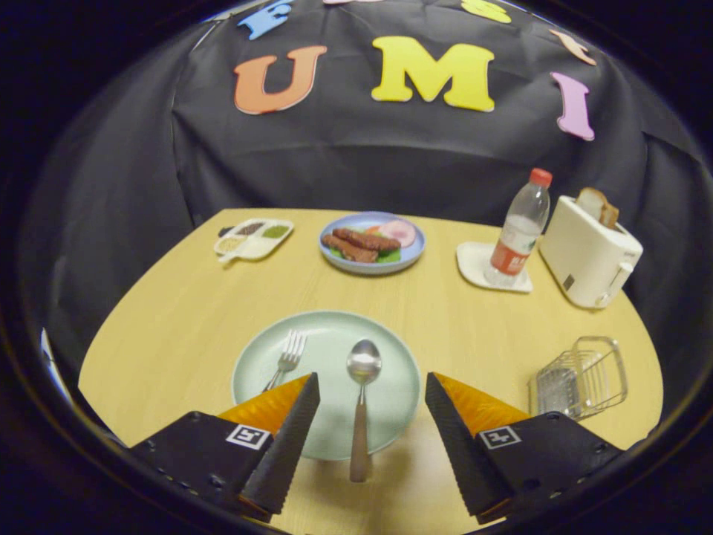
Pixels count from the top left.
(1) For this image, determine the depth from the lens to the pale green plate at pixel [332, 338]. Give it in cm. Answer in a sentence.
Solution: The distance from the camera to the pale green plate at pixel [332, 338] is 29.4 cm.
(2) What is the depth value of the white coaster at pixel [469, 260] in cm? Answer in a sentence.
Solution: From the lens, the white coaster at pixel [469, 260] is about 42.4 cm away.
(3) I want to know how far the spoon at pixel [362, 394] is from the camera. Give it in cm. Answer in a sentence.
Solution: From the viewpoint of this photo, the spoon at pixel [362, 394] is 22.8 cm away.
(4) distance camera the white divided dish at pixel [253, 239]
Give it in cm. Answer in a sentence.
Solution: The distance between the lens and the white divided dish at pixel [253, 239] is 50.1 cm.
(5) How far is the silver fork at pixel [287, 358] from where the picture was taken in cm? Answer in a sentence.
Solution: The depth of the silver fork at pixel [287, 358] is 26.8 cm.
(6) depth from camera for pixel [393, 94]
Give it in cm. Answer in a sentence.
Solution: The depth of pixel [393, 94] is 49.6 cm.
